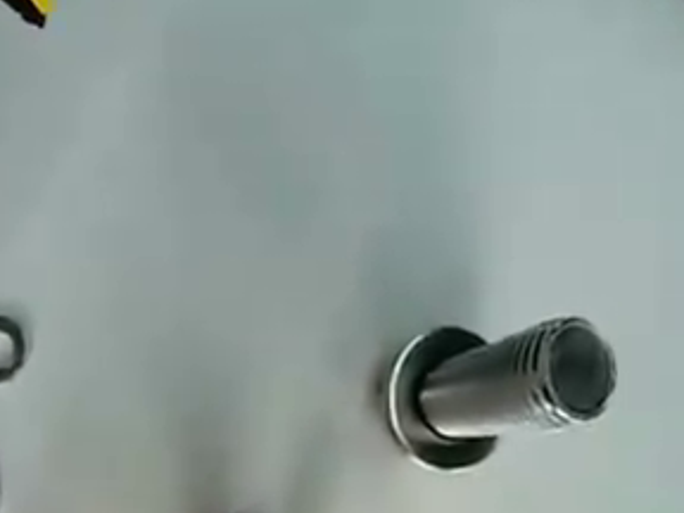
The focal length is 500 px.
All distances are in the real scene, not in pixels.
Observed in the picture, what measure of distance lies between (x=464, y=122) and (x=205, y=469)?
0.472ft

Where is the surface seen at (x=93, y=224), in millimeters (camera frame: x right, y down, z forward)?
(-70, -11, 132)

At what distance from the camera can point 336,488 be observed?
12.2 cm

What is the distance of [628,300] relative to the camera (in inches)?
6.74

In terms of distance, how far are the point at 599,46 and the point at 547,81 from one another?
0.068m

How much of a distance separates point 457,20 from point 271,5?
0.080 metres

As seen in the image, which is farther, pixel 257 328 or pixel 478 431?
pixel 257 328

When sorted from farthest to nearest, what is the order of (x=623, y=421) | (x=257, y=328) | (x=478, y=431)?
(x=623, y=421), (x=257, y=328), (x=478, y=431)

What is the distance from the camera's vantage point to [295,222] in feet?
0.480

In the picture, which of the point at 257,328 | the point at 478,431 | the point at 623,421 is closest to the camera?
the point at 478,431

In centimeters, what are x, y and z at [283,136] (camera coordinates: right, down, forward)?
(-1.7, -3.8, 15.7)

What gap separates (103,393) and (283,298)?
5.5 cm

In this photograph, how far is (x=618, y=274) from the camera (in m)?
0.174

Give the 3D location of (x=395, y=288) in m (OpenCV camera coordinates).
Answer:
(0.016, 0.009, 0.146)

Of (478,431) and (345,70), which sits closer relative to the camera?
(478,431)

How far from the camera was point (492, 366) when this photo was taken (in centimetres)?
9.2

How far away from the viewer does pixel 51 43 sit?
0.154m

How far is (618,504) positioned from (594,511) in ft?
0.041

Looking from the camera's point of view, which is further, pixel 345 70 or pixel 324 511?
pixel 345 70

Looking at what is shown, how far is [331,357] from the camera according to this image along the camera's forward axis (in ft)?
0.441

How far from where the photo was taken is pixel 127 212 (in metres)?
0.136

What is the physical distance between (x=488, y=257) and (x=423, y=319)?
0.107 ft

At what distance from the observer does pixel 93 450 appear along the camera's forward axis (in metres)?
0.110
